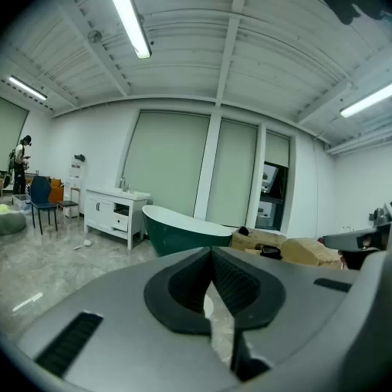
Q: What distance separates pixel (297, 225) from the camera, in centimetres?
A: 183.3 centimetres
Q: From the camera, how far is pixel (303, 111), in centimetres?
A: 136.0 centimetres
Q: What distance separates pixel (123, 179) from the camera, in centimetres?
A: 199.5 centimetres
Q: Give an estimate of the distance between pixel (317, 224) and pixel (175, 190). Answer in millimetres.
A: 3280 millimetres
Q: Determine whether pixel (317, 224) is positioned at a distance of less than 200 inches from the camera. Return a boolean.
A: True
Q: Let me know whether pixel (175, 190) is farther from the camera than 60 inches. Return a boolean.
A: True
